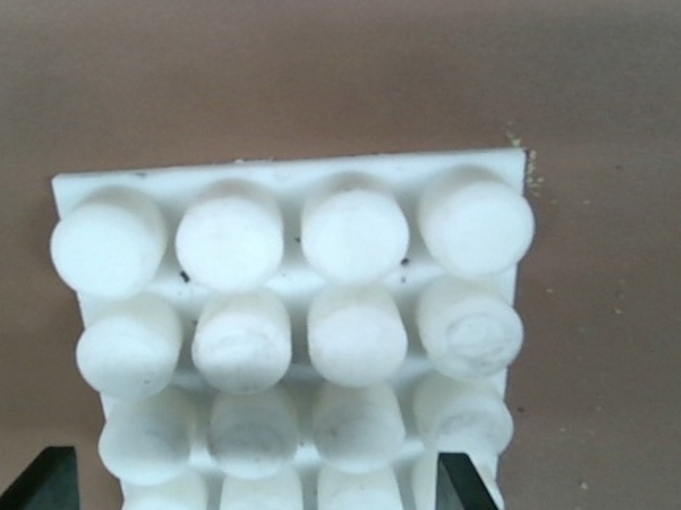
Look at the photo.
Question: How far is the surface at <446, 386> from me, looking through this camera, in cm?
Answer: 18.5 centimetres

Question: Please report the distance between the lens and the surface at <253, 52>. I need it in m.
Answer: 0.155 metres

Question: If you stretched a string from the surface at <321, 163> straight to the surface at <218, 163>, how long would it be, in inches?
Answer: 1.1 inches

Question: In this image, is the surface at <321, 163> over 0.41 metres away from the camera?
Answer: no

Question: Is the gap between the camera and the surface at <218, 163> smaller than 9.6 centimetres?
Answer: no

